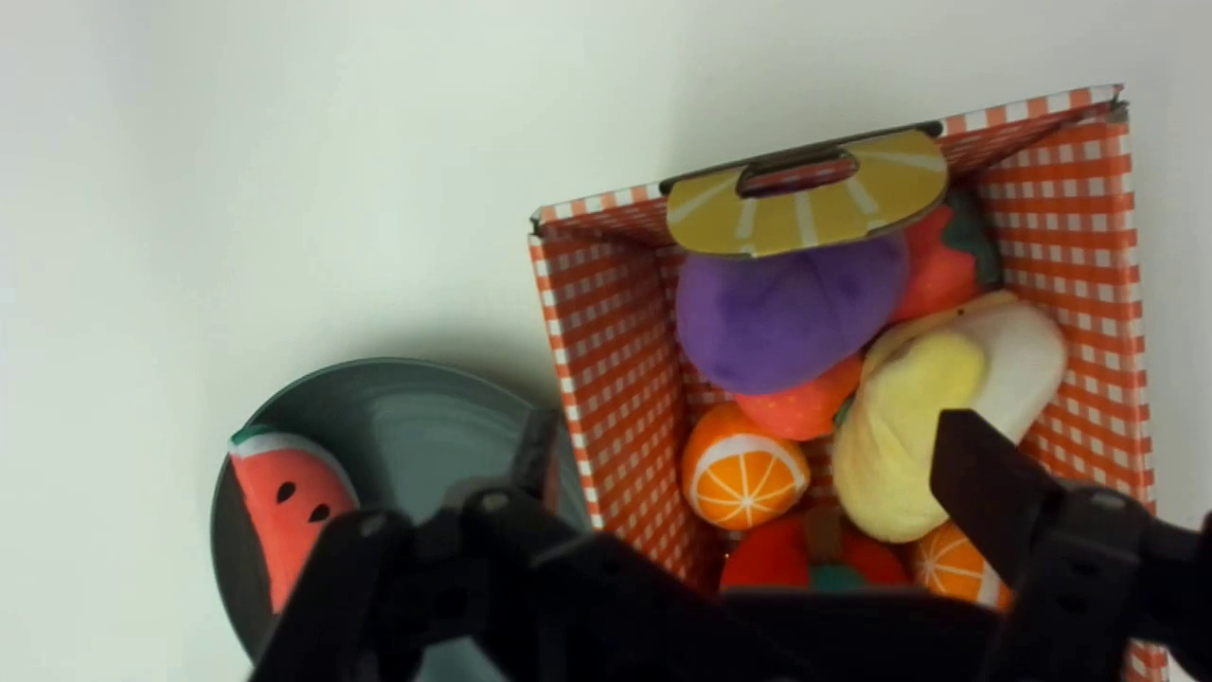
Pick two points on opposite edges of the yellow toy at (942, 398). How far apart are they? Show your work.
Physical size ~ 10.6 cm
Opposite edges: (841, 507), (1030, 304)
Size in pixels = sqrt((1030 - 841)**2 + (507 - 304)**2) = 277 px
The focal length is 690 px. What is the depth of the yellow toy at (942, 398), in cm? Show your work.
Depth = focal length * physical size / size in pixels = 690 * 10.6 / 277 = 26.4 cm
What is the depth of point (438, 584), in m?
0.112
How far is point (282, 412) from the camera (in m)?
0.365
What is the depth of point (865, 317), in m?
0.211
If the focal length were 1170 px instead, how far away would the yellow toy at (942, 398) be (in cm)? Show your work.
Depth = focal length * physical size / size in pixels = 1170 * 10.6 / 277 = 44.8 cm
